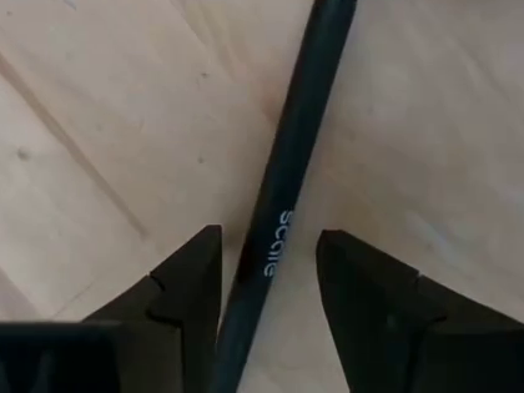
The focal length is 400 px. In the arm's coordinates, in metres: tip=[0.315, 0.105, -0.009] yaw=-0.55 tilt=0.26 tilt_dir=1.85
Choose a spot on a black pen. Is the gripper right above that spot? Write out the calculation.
Black pen: pixel (301, 145)
Spot straight below the gripper: (269, 238)
Offset right in the picture: about 0.008 m
Offset up in the picture: about 0.026 m
Picture right, in the arm's axes = (cos(yaw), sin(yaw)) = (cos(-0.55), sin(-0.55)) = (0.853, -0.523)
Picture up, in the arm's axes = (-sin(yaw), cos(yaw)) = (0.523, 0.853)
Move = offset right * picture right + offset up * picture up = 0.008 * (0.853, -0.523) + 0.026 * (0.523, 0.853) = (0.020, 0.018) m
New position = tip + move = (0.315, 0.105) + (0.020, 0.018) = (0.335, 0.123) m
Length of the move = sqrt(0.020^2 + 0.018^2) = 0.027 m
Lined up (within 0.02 m)? 0.027 >= 0.02, so no
